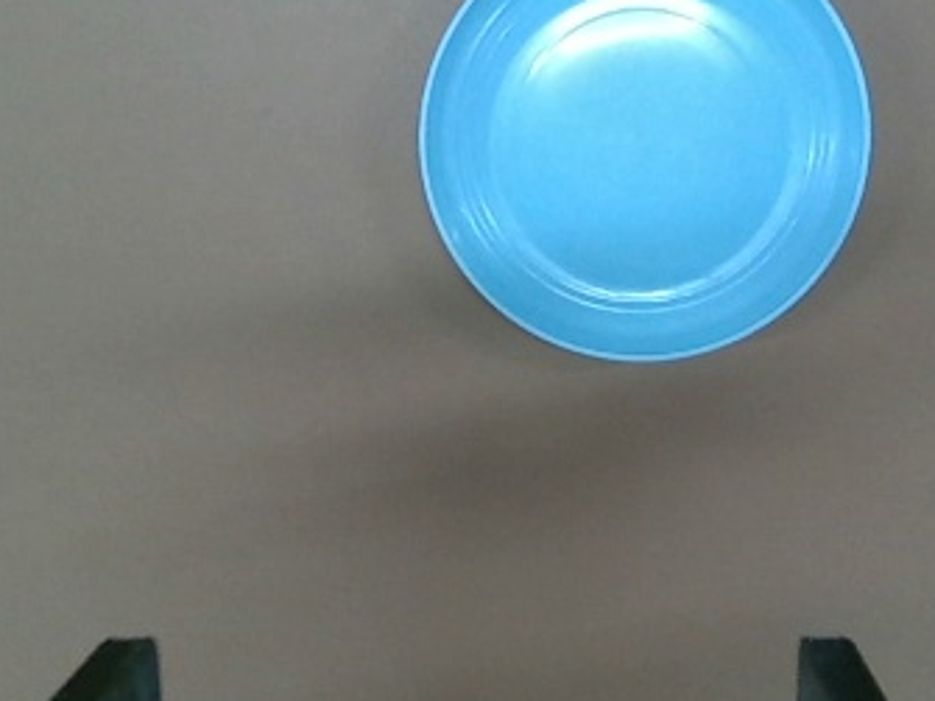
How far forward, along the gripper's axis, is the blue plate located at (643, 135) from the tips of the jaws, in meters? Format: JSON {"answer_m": 0.335}
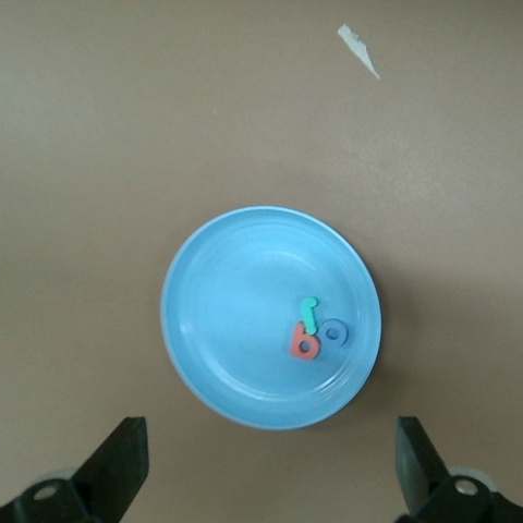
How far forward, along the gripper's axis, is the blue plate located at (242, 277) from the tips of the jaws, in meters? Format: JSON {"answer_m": 0.226}
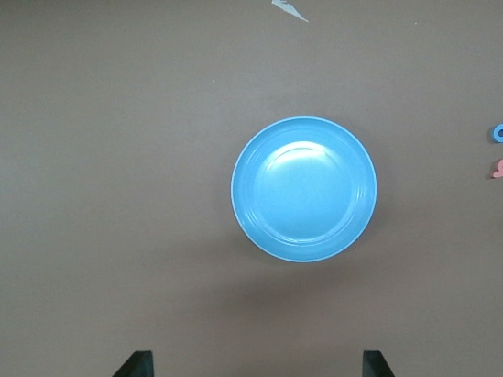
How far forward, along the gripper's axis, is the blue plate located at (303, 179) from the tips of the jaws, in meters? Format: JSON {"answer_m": 0.341}
